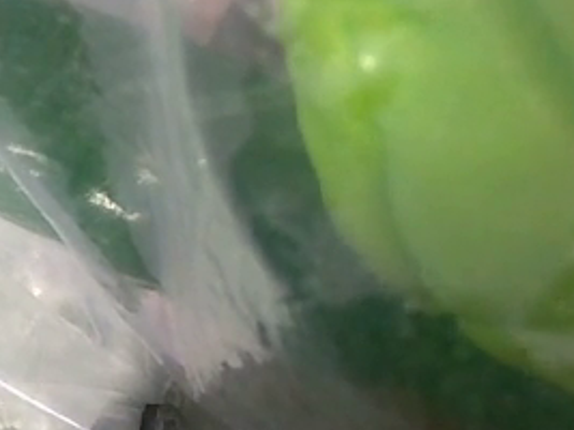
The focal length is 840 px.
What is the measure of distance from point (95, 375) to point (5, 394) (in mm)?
22

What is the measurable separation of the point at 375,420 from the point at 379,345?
0.015 m

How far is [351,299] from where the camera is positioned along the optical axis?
0.127 meters

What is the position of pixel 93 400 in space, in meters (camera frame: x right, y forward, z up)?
(-0.036, 0.153, -0.035)

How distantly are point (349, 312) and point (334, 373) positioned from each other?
1.2 cm

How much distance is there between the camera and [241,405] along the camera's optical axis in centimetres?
14.4

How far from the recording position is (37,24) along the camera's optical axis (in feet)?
0.408

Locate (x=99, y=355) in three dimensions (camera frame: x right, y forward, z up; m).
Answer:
(-0.034, 0.148, -0.025)

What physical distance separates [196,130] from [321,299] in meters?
0.031

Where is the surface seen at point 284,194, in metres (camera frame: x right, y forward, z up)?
(-0.001, 0.122, 0.003)

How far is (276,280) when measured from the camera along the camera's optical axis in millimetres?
130

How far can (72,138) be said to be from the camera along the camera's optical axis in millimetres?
131

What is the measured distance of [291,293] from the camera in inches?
5.10

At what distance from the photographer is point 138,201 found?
133 millimetres

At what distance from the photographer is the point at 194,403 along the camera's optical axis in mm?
147

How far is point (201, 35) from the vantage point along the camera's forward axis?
117mm
